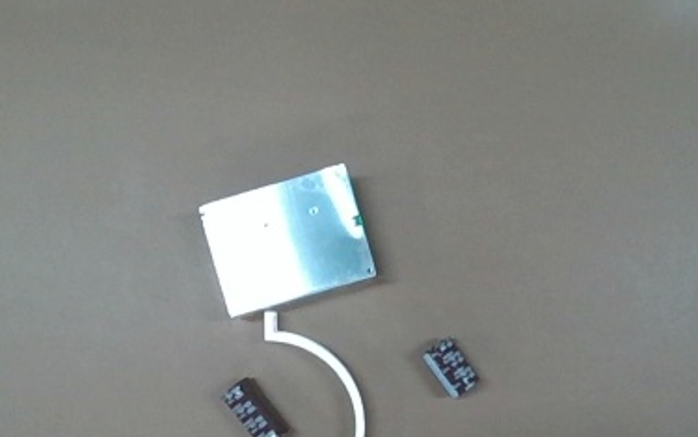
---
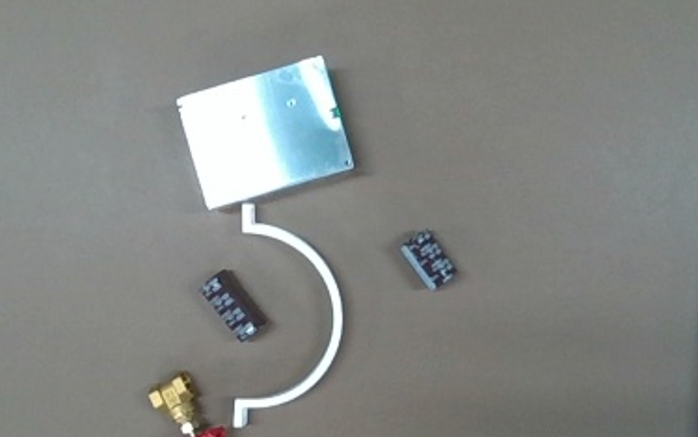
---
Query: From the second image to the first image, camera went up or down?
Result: Up.
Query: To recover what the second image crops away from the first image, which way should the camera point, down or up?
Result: Up.
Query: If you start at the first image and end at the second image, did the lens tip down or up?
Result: Down.
